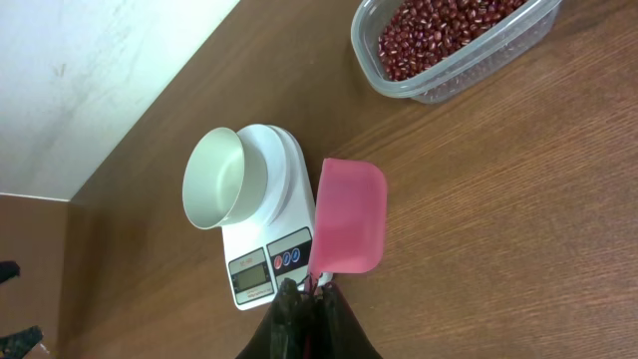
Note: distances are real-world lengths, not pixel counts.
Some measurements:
If I drew a straight line from point (541, 232) to point (464, 264), how long would it be? Roughly is fine. Write numbers in words. Six centimetres
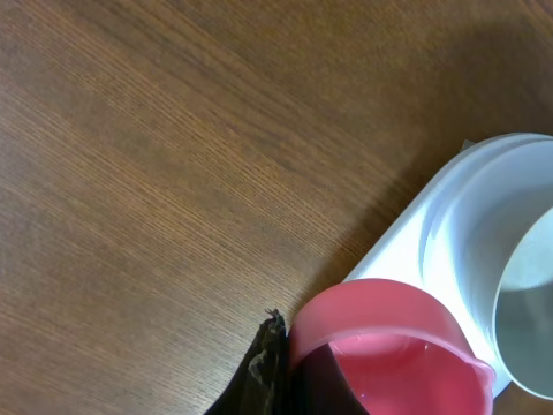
If I drew a straight line from point (2, 291) to point (517, 368), how long would it be? Roughly is fine. Write numbers in words. Twenty-nine centimetres
